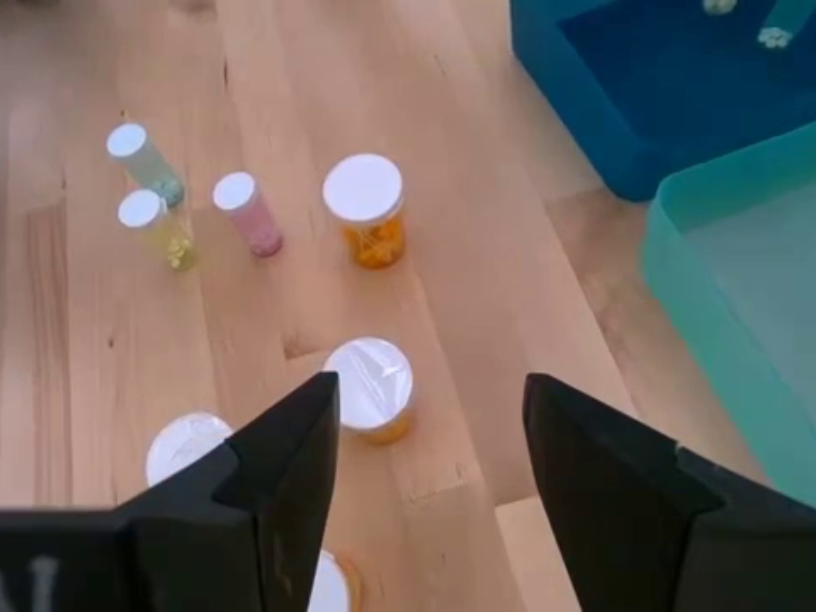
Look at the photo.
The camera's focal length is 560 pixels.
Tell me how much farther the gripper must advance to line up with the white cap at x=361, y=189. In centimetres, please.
21.8 cm.
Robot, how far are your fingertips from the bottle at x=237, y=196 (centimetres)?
24.7 cm.
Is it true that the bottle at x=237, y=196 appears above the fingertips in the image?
Yes.
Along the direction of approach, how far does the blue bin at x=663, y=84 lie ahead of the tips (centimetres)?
33.1 cm.
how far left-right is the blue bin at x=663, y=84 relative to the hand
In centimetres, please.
18.8 cm right.
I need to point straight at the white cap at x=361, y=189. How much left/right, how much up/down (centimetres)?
2.5 cm left / 0.8 cm up.
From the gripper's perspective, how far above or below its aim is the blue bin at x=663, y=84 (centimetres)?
6.7 cm up.
